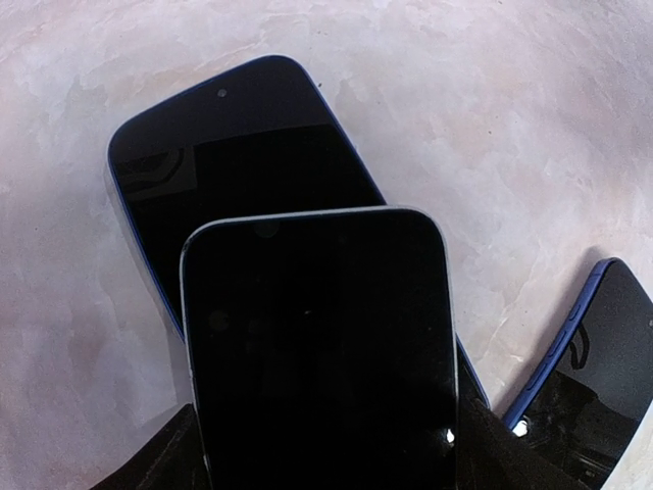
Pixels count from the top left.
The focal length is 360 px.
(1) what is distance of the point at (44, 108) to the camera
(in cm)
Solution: 10.9 centimeters.
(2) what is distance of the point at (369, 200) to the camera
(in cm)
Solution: 10.6 centimeters.
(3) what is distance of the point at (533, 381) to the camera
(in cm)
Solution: 10.6 centimeters.
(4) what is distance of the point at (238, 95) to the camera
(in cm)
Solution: 10.7 centimeters.
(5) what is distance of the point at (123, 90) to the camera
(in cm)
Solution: 11.4 centimeters.
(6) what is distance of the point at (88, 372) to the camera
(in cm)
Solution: 9.5 centimeters.
